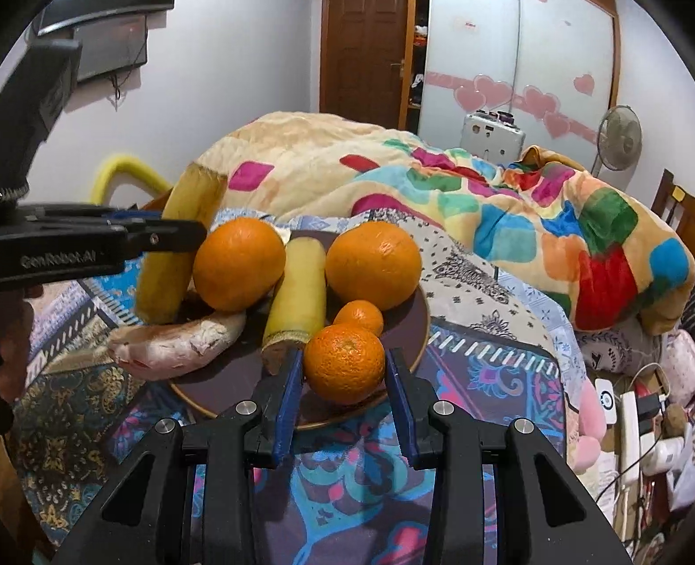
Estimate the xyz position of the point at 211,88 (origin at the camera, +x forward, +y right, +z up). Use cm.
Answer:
(115.5, -78.1, 114.2)

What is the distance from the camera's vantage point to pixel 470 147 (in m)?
1.313

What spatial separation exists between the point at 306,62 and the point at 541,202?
8.031 ft

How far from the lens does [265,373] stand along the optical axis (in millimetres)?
151

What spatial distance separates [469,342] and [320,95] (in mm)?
2762

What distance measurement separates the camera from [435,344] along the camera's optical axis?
18.2 cm

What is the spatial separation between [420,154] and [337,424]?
0.805m

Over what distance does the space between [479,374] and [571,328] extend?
1.022 feet

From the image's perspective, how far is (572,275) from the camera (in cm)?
33.7

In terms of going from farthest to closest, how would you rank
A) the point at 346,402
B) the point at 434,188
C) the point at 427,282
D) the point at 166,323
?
the point at 434,188 → the point at 427,282 → the point at 166,323 → the point at 346,402

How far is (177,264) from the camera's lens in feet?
0.465

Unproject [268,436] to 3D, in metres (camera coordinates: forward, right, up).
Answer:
(0.065, -0.022, -0.042)

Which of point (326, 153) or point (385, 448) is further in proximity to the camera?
point (326, 153)

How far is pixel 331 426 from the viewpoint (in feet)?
0.439

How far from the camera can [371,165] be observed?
553mm

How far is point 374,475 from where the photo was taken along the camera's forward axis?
114mm

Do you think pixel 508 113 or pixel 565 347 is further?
pixel 508 113

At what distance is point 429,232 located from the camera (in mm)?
360

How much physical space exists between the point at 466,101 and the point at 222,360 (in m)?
1.971

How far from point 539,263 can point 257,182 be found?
524mm

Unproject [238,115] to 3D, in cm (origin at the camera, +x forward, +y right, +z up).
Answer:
(147.2, -71.6, 111.2)

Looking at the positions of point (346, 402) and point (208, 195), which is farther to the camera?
point (208, 195)

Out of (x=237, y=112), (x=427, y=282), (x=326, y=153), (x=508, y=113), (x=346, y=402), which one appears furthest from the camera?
(x=237, y=112)
